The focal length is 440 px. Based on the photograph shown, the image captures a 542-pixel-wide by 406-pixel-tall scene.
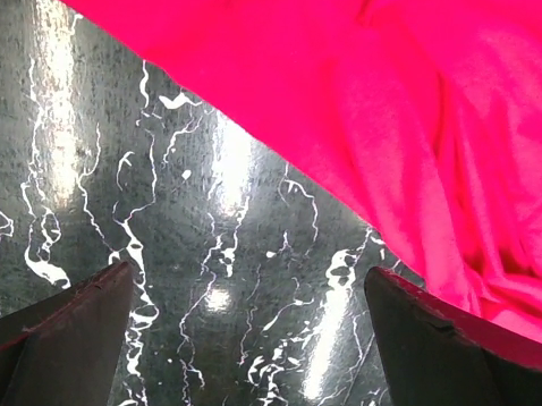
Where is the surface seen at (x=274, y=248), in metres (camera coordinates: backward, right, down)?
(-0.329, 0.003, 0.034)

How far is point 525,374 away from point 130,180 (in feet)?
0.832

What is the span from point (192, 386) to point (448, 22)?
344 millimetres

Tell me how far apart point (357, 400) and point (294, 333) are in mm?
132

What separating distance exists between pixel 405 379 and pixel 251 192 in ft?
0.663

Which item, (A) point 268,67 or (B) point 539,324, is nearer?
(A) point 268,67

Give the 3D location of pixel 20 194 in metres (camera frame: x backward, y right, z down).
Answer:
(-0.270, -0.156, -0.005)

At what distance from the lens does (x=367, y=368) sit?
423 millimetres

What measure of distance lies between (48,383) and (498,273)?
1.096ft

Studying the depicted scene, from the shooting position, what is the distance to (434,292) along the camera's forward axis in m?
0.342

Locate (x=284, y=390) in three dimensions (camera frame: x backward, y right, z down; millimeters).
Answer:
(-417, 12, 180)

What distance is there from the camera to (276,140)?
27.8cm

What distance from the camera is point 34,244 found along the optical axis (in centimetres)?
28.9

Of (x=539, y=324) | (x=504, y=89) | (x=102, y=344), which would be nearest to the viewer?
(x=102, y=344)

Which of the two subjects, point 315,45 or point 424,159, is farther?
point 424,159

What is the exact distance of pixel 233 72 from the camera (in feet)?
0.820

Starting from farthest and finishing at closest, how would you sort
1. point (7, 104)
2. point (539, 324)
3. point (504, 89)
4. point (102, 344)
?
point (539, 324) > point (504, 89) > point (7, 104) > point (102, 344)

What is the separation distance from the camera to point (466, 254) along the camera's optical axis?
0.339m

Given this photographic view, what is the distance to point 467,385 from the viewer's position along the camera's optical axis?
0.261 feet

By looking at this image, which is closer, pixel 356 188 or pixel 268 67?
pixel 268 67

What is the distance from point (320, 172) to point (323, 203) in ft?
0.097

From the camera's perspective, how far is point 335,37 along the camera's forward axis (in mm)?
250

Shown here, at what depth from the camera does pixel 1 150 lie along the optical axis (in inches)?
10.02
